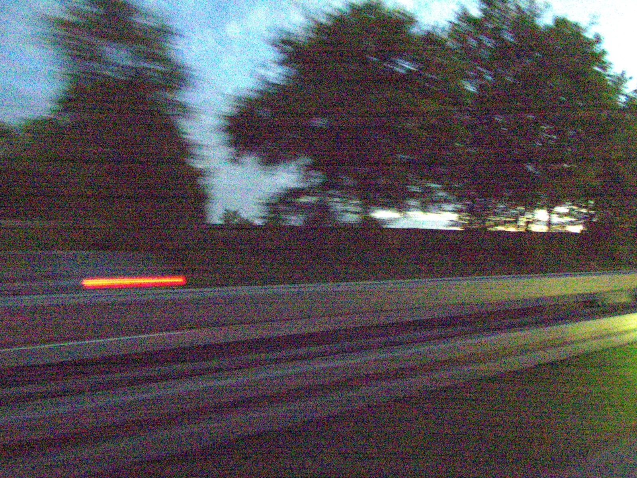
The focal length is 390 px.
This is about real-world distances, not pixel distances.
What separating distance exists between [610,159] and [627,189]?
10.8 ft

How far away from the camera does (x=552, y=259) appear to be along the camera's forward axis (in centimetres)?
2892

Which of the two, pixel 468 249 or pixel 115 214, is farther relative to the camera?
pixel 468 249

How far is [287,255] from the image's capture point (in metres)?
17.9

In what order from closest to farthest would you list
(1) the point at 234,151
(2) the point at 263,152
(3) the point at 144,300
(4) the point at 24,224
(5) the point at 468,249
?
(3) the point at 144,300 < (4) the point at 24,224 < (2) the point at 263,152 < (1) the point at 234,151 < (5) the point at 468,249

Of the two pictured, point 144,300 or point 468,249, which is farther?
point 468,249

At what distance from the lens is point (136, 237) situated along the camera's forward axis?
1432cm

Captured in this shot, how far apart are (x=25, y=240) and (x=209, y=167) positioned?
712 centimetres

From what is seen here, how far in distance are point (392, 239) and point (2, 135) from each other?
21450 mm

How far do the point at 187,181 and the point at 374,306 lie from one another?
1347 centimetres

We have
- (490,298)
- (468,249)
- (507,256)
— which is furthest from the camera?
(507,256)

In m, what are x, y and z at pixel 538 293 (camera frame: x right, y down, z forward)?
(2.17, 0.52, 3.88)

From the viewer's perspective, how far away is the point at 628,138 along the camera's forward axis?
94.9 feet

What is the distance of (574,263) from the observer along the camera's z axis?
98.3ft

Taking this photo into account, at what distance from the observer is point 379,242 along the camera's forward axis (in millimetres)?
21925

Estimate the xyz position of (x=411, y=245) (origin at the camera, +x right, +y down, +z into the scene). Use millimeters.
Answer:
(5597, 362, 23733)

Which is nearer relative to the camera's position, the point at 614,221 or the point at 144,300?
the point at 144,300

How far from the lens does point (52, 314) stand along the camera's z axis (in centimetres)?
647

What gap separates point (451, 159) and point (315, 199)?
8.79 meters

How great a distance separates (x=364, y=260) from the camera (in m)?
20.2

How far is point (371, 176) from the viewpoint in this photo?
59.6 ft

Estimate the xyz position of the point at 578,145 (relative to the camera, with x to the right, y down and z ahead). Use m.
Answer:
(16.88, -5.84, 25.65)

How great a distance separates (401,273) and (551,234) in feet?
55.4
